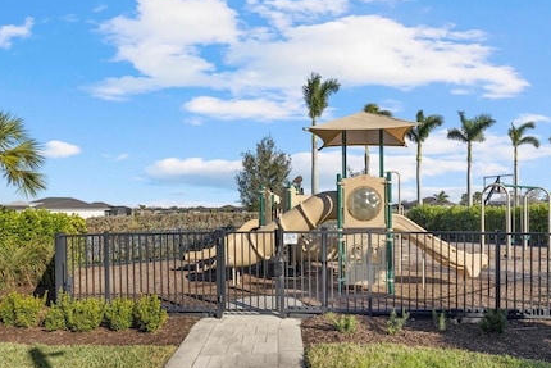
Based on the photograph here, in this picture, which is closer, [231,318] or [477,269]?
[231,318]

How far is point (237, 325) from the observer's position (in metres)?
6.98

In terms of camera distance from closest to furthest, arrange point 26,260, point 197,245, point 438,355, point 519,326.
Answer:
point 438,355 → point 519,326 → point 26,260 → point 197,245

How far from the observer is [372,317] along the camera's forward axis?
6982mm

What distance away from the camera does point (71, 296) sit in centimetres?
795

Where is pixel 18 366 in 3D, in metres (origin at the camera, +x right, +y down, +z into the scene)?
(-2.91, 2.08, 5.50)

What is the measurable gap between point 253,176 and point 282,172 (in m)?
2.02

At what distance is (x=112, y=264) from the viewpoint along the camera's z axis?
33.8 ft

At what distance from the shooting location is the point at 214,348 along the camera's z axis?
5913 millimetres

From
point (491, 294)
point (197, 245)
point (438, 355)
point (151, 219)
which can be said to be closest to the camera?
point (438, 355)

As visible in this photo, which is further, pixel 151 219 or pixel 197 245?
pixel 151 219

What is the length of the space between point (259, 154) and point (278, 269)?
82.9 ft

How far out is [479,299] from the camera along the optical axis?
7903mm

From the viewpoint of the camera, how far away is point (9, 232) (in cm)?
1365

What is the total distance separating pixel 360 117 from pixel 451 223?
71.4 ft

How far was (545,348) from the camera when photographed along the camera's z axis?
541 cm

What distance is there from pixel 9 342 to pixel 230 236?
540 cm

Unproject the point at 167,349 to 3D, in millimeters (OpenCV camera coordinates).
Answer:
(-1347, 2073, 5920)

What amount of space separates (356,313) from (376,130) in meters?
4.69

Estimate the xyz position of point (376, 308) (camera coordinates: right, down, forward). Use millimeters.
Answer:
(1657, 2044, 7559)

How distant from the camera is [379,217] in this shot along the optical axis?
32.0 ft

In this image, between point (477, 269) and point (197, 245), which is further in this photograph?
point (197, 245)

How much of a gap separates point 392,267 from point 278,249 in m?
2.77
